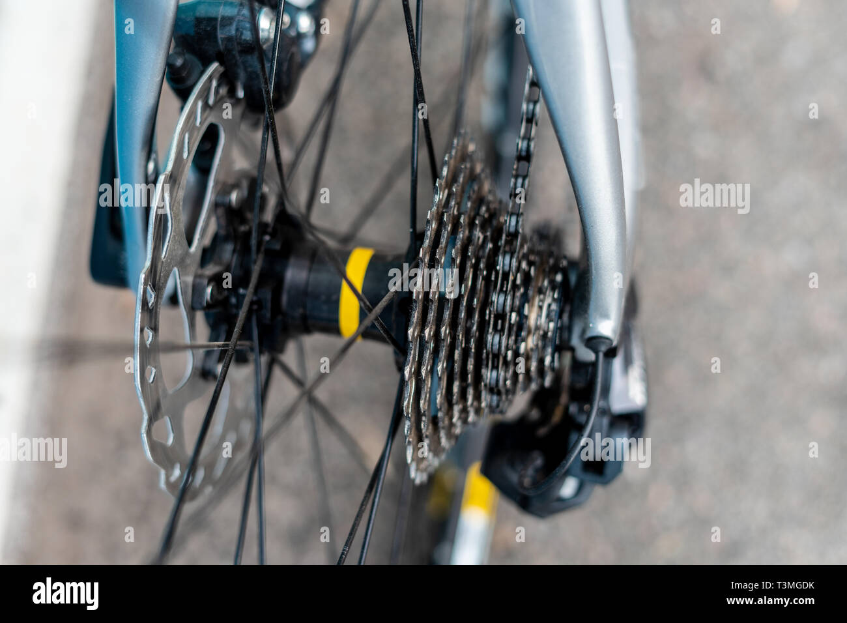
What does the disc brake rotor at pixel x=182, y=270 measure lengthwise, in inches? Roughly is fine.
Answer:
Around 6 in, longest side.
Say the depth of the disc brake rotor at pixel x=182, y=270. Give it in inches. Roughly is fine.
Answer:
Looks like 13 in.
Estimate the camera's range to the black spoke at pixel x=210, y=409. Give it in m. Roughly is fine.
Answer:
0.34 m from the camera.
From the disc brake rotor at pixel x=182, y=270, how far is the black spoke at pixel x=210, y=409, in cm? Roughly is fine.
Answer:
I get 5 cm.
